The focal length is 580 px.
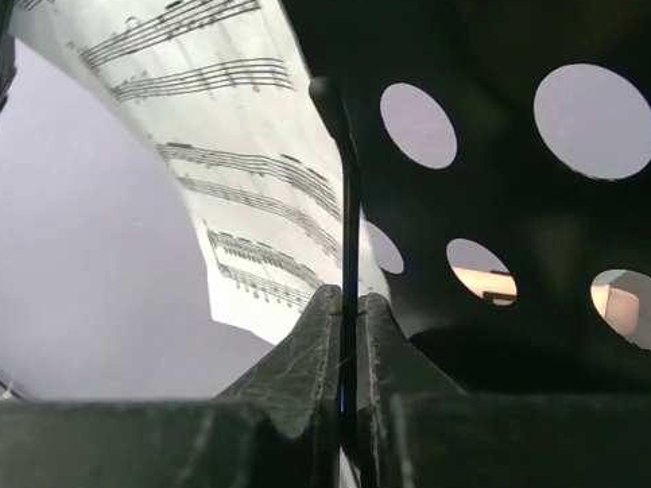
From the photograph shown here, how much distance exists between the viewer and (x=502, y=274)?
14.6 cm

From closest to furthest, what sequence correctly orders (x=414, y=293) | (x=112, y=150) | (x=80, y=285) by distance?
(x=414, y=293) < (x=112, y=150) < (x=80, y=285)

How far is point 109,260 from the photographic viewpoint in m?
0.71

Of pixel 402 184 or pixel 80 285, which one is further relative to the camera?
pixel 80 285

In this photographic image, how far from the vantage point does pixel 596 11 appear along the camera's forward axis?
0.09 meters

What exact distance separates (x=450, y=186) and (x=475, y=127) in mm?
22

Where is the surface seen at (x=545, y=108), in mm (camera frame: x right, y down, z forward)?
(40, -25, 104)

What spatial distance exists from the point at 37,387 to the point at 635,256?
804 mm

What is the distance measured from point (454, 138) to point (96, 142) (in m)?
0.60

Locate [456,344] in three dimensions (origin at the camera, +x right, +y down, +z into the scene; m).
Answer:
(0.043, 0.033, 0.190)

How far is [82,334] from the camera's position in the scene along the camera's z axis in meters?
0.75

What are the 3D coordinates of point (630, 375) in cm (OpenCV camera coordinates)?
(7.1, 3.1, 13.2)

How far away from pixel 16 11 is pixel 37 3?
0.02m

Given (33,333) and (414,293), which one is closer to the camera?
(414,293)

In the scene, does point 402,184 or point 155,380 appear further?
point 155,380

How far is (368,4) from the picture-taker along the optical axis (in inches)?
4.86

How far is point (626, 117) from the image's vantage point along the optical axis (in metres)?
0.09

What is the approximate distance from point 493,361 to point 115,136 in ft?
1.88

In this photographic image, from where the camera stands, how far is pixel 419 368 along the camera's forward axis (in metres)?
0.09

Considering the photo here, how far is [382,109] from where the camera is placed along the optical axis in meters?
0.14

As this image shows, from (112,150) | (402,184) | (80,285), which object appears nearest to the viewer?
(402,184)

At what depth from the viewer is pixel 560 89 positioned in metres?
0.10
